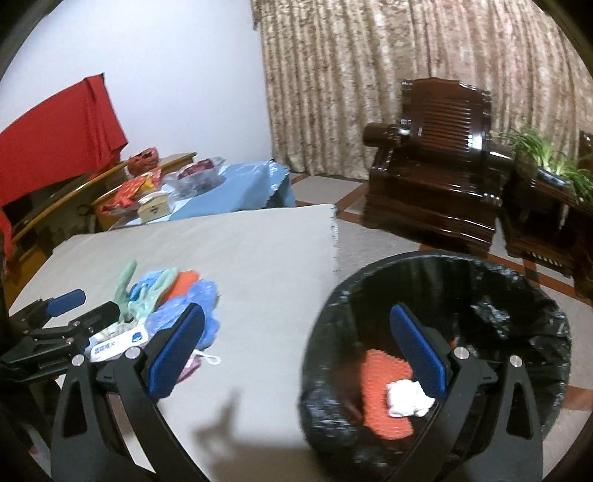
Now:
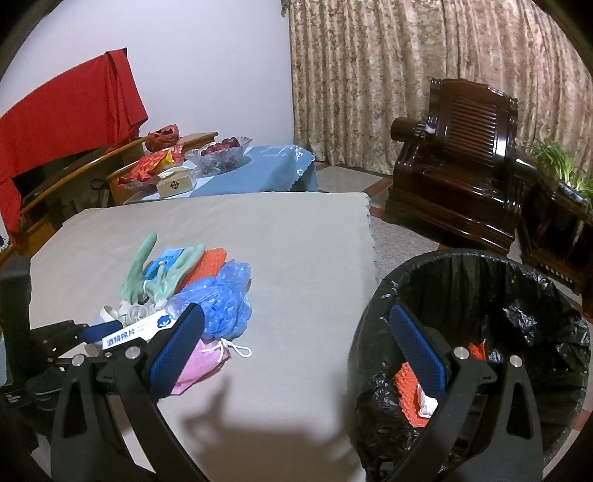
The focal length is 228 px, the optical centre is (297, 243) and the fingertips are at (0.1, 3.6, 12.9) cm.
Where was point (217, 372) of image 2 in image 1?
[188, 377]
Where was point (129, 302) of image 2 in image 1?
[116, 321]
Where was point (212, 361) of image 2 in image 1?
[186, 367]
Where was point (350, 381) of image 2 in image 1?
[300, 383]
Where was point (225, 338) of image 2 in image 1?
[196, 348]
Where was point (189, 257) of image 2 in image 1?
[165, 279]
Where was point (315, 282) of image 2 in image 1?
[275, 295]
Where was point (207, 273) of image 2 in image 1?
[180, 293]
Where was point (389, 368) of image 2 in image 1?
[330, 370]
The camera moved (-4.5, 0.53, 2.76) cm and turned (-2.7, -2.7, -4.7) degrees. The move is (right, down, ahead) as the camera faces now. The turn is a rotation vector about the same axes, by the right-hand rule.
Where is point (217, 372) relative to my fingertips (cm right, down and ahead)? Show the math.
Same point in image 1: (188, 377)
Lens distortion: too large to triangulate
Estimated depth ≈ 19.9 cm
Right of the camera ≈ -8.3 cm
Down from the camera ≈ 13.4 cm
Offset = (right, down, depth) - fingertips = (-8.3, 13.4, 19.9) - (0.1, 3.6, 12.9) = (-8.4, 9.8, 7.0) cm
Between the fingers? no
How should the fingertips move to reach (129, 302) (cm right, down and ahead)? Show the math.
Same point in image 1: (116, 321)
Lens distortion: too large to triangulate
Estimated depth ≈ 24.4 cm
Right of the camera ≈ -23.4 cm
Down from the camera ≈ 8.2 cm
Offset = (right, down, depth) - fingertips = (-23.4, 8.2, 24.4) - (0.1, 3.6, 12.9) = (-23.5, 4.6, 11.5) cm
Between the fingers? no
